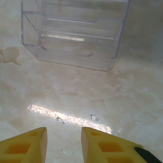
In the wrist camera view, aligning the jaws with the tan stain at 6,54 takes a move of 90 millimeters left and 21 millimeters up.
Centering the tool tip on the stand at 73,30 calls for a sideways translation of 14 millimeters right.
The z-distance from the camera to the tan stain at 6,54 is 209 millimeters.
